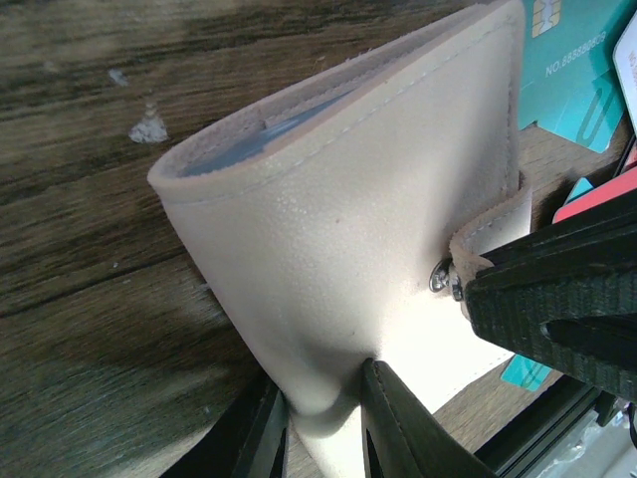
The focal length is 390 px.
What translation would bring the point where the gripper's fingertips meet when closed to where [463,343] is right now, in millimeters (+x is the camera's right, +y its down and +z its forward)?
(42, -4, 23)

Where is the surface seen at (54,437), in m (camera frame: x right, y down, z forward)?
(-0.049, 0.035, 0.070)

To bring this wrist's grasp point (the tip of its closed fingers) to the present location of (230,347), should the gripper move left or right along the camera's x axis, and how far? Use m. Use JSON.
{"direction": "left", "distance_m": 0.021}

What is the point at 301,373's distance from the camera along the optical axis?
0.256ft

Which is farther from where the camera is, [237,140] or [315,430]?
[315,430]

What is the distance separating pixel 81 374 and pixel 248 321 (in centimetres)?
3.1

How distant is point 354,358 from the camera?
0.283 ft

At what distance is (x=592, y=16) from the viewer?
0.106 meters

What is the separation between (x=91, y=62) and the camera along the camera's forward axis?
51mm

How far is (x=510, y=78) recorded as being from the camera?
76 mm

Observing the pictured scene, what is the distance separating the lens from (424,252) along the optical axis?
3.36 inches

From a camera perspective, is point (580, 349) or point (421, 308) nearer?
point (580, 349)

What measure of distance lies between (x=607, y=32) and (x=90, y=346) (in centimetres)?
15.4

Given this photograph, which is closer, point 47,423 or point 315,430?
point 47,423

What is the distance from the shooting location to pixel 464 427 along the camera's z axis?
0.603ft

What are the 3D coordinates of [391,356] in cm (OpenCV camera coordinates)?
(1.7, 2.8, 9.6)

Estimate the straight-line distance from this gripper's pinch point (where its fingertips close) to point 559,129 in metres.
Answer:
0.105

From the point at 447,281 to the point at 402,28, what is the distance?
5.7 cm

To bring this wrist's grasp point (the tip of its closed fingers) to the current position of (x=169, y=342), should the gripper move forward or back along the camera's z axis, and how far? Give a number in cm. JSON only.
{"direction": "back", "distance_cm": 2.0}

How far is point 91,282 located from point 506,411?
21.8 centimetres

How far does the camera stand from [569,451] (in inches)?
12.31

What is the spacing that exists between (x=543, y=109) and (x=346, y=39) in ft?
0.240

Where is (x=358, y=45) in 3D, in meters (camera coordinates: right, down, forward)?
(0.007, -0.037, 0.072)

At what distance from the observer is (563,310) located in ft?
0.218
